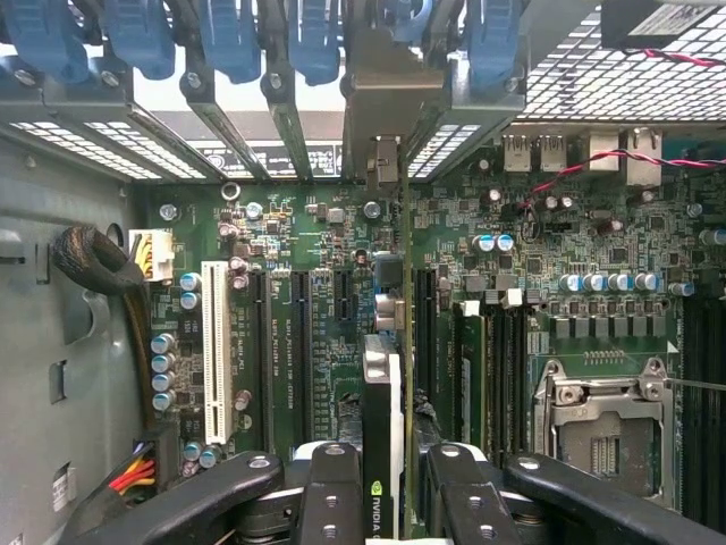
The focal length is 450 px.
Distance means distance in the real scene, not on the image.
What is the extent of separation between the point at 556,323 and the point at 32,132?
22.8 centimetres

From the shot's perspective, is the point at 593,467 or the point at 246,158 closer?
the point at 246,158

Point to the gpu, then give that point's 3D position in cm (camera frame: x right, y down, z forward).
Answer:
(382,409), at (0.6, 3.7, 12.7)

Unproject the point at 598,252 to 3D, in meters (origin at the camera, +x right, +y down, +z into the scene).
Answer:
(0.123, -0.013, 0.231)

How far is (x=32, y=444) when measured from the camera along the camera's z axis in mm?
146

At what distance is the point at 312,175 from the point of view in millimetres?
214

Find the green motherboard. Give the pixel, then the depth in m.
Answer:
(306, 240), 0.223 m

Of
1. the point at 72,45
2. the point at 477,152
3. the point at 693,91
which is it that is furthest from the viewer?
the point at 477,152

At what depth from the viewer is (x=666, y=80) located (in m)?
0.149

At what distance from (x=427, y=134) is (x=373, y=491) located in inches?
4.22

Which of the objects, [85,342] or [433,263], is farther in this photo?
[433,263]

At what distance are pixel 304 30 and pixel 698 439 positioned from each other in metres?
0.276

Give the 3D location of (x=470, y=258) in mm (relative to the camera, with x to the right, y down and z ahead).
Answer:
(55, -10, 227)

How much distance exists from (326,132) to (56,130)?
4.78 inches

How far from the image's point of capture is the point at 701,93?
0.162m

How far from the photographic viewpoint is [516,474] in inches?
3.88

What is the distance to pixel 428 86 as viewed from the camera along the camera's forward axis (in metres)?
0.116

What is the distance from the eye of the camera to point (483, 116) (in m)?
0.123

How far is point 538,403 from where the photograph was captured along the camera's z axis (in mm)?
228
